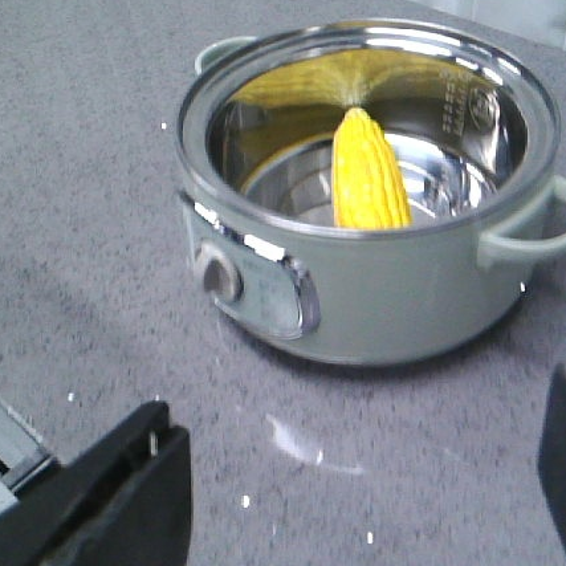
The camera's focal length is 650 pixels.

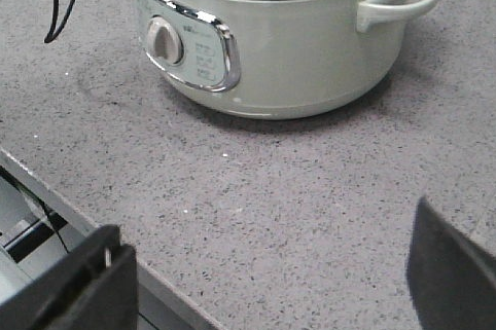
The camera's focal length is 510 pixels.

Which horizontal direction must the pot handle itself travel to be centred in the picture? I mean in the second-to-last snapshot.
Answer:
left
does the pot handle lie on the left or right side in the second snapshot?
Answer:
right
